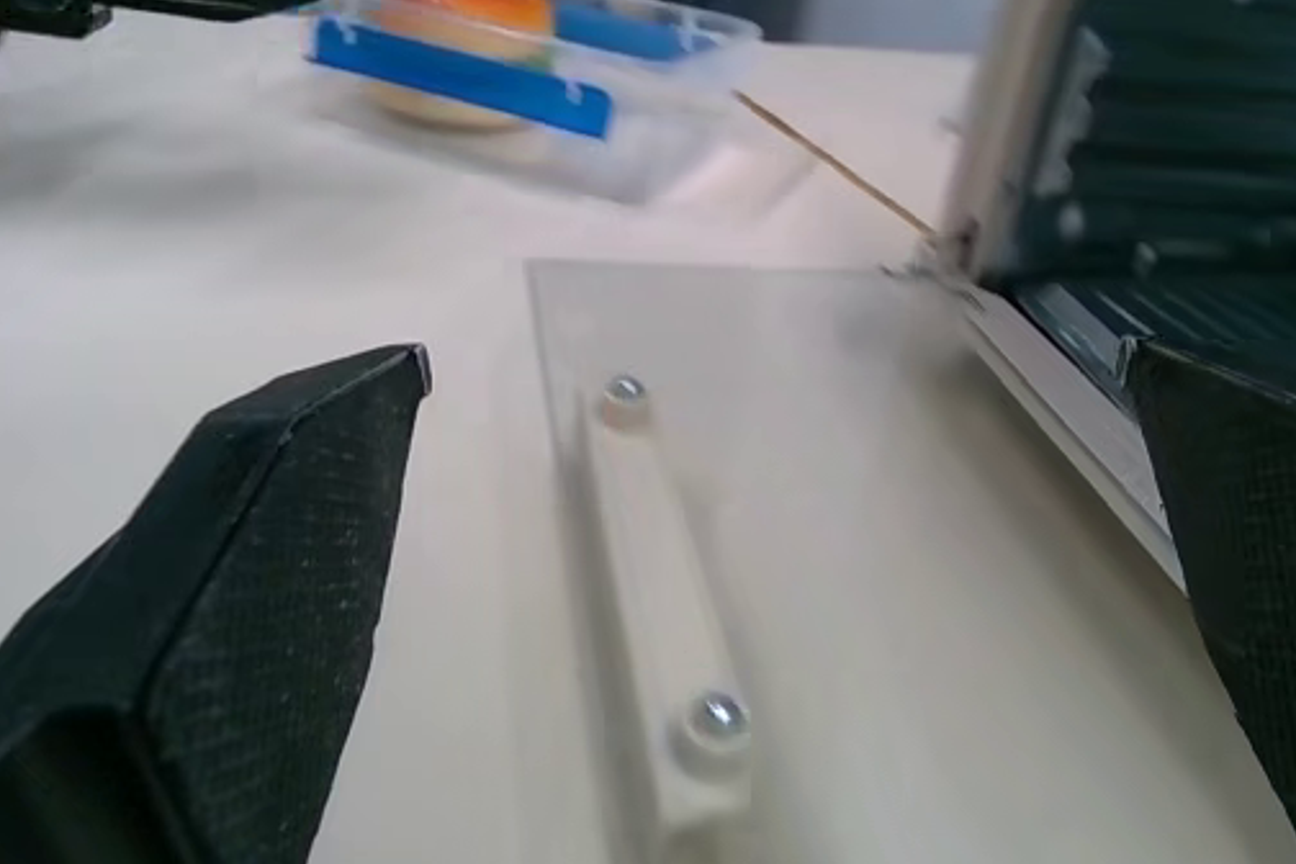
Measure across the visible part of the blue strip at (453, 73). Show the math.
True size ≈ 13.4 cm
Opposite edges: (318, 37), (611, 116)
Size in the image = sqrt((611 - 318)^2 + (116 - 37)^2) = 303 px
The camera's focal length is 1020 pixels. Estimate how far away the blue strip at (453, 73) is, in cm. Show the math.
Distance from the camera = focal length * true size / size in the image = 1020 * 13.4 / 303 = 45.1 cm
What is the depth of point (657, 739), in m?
0.183
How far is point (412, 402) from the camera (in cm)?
9.7
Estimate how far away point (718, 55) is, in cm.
48.4
